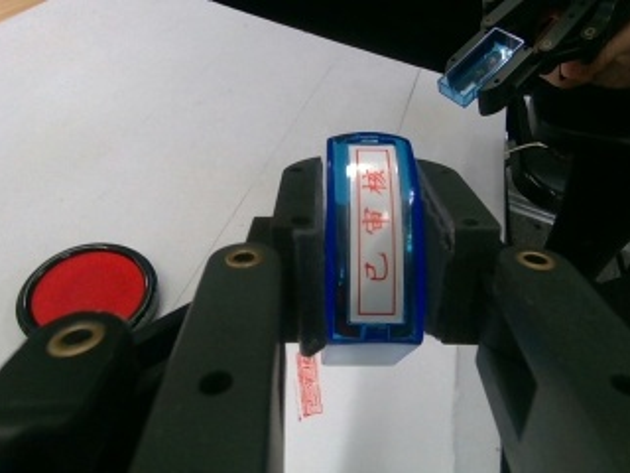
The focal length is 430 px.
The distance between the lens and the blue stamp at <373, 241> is 8.3 cm.
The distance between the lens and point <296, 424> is 22.0 cm.
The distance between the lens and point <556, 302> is 6.5 cm.
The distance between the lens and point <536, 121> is 34.0 cm.
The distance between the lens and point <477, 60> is 25.9 cm.
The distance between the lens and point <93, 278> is 24.5 cm.
